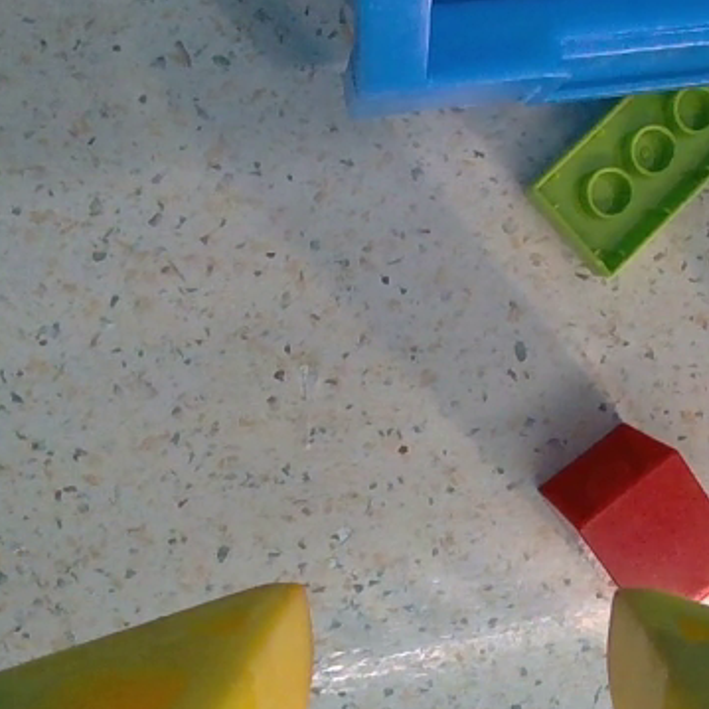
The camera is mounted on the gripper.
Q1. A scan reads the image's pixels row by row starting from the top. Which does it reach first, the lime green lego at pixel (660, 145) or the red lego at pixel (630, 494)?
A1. the lime green lego

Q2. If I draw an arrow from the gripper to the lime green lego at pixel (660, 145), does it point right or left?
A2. right

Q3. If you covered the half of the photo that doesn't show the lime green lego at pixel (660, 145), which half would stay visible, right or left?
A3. right

